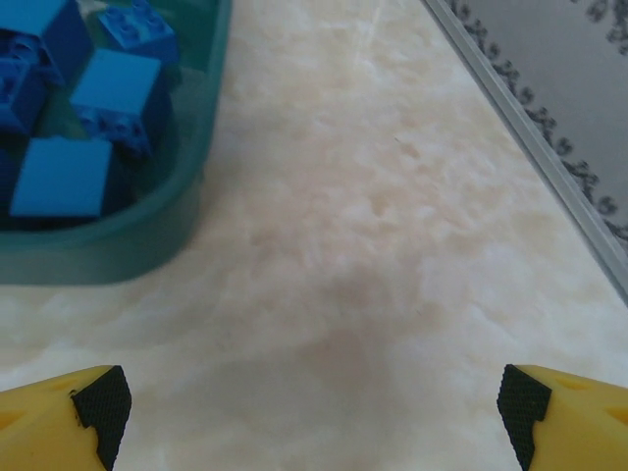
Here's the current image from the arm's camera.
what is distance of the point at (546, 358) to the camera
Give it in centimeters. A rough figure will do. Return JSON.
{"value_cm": 19}
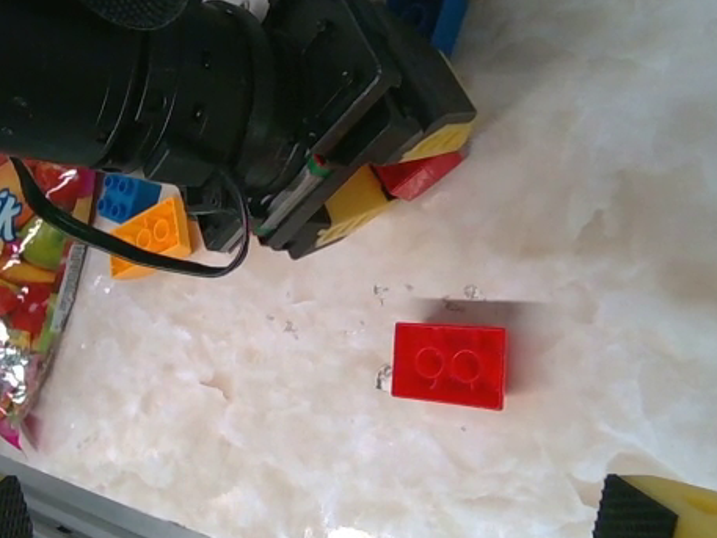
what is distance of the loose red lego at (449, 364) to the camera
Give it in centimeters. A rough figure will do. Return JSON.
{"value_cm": 25}
